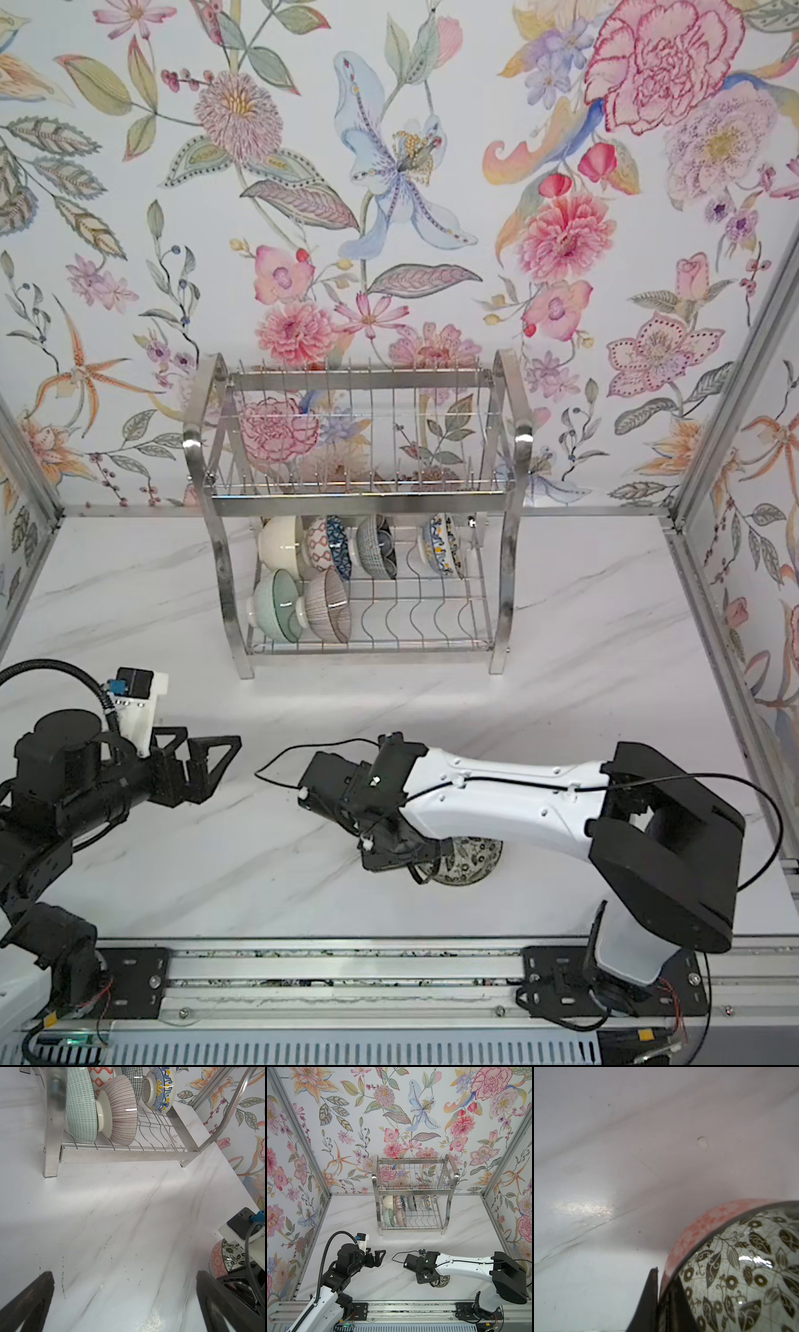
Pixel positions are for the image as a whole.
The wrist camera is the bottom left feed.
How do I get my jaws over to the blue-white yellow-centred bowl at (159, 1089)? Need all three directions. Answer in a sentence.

Travel 3.7 in right, 5.7 in up and 15.6 in forward.

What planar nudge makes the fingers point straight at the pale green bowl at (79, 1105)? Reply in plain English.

Needs 2.4 in left and 3.9 in up to point at the pale green bowl at (79, 1105).

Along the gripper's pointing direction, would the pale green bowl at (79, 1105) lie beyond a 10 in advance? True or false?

False.

